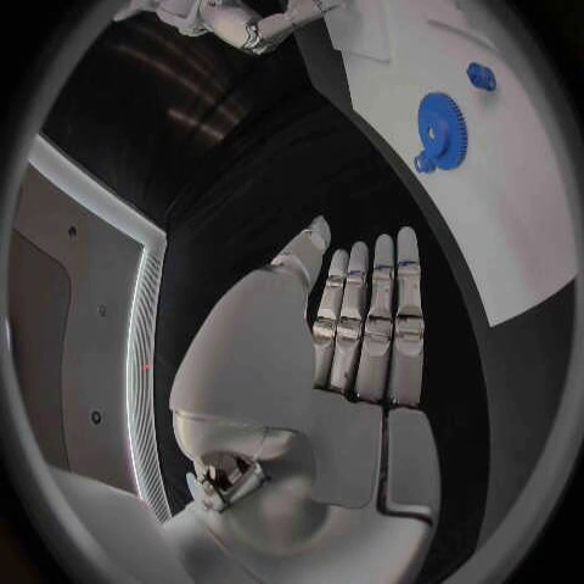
**How much distance separates the camera from the spot at (x=185, y=309)? Use m.**
1.141

**How much distance separates the camera from the spot at (x=200, y=275)? Use m.**
1.131

**How much distance separates the camera from the spot at (x=175, y=157)? Use m.**
1.031

**How much distance separates the camera from the spot at (x=214, y=180)? Use m.**
1.303

**How much distance separates the camera from the spot at (x=246, y=177)? Use m.**
1.125

**How much distance separates the camera from the spot at (x=166, y=291)? Use m.**
1.302

**Estimate the camera's range to the spot at (x=195, y=279). Use m.**
1.149

**Say how far the spot at (x=246, y=177) is from the spot at (x=200, y=275). Use m.**
0.695

